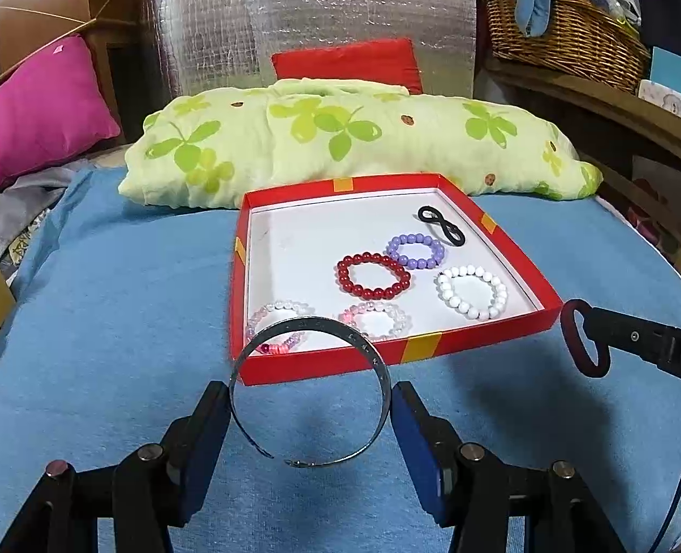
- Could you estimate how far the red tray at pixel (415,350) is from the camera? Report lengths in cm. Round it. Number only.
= 22
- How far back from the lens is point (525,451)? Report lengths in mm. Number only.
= 170
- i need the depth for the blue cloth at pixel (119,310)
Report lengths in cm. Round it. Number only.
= 28
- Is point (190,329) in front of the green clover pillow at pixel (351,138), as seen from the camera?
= yes
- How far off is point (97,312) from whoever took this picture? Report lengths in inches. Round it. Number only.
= 11
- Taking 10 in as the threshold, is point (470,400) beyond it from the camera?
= no
